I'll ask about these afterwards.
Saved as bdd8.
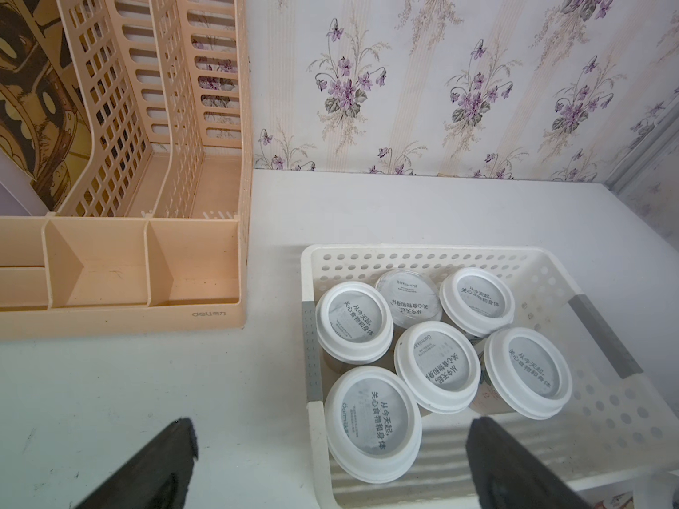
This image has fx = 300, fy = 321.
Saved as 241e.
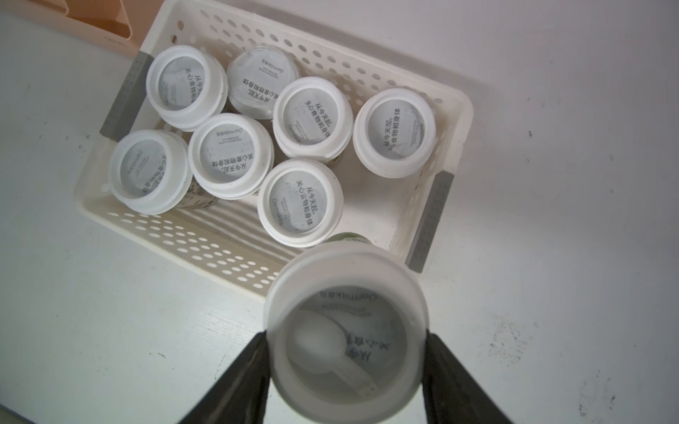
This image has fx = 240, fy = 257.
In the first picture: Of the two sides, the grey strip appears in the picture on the right.
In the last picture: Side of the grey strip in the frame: left.
